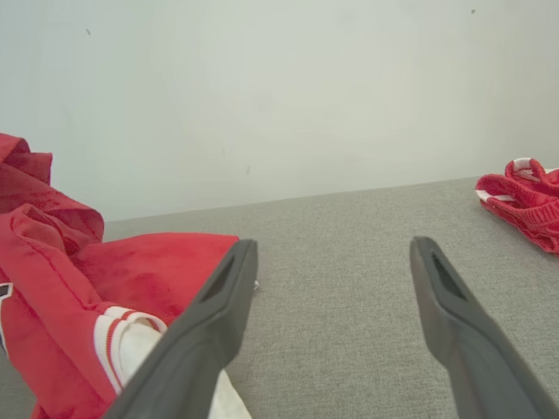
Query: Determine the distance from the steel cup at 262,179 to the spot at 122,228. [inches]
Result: I don't see a steel cup.
Query: I want to know how far the spot at 332,120 is from the spot at 343,1. [inches]
Result: 6.7 inches
Query: At which pixel can you see any garment, and how far away, in inches?
Result: 26,281, 9.3 inches
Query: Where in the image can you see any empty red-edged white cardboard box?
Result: The camera can't see the empty red-edged white cardboard box from here.
